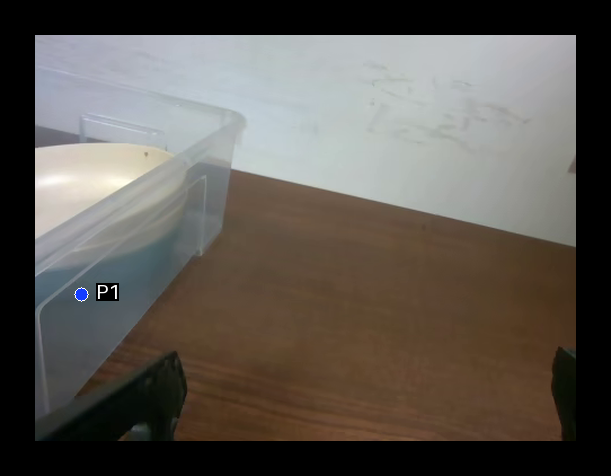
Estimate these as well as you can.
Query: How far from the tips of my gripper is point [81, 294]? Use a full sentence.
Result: The straight-line distance between the gripper tips and point [81, 294] is 20.5 centimeters.
